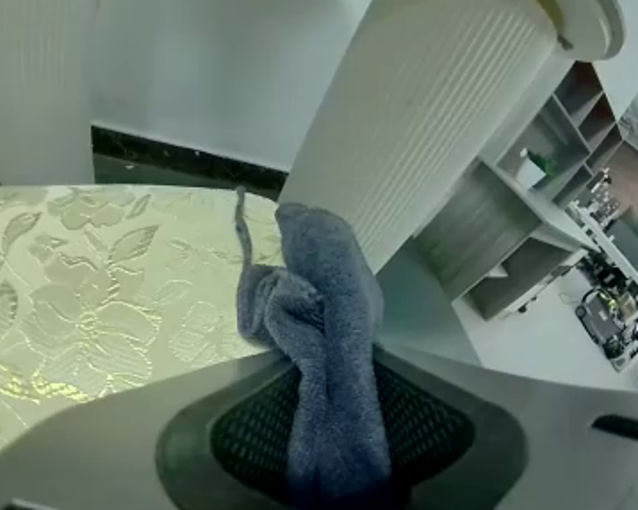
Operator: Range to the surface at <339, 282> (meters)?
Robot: 0.108m.
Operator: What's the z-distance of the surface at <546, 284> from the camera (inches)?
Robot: 51.3in.
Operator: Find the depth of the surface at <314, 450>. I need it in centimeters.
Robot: 9.6cm.
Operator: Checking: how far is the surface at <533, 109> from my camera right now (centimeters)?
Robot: 69.5cm.
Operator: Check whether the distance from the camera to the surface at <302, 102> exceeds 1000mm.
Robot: Nope.
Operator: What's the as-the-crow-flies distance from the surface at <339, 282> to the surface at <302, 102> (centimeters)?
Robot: 75.0cm.
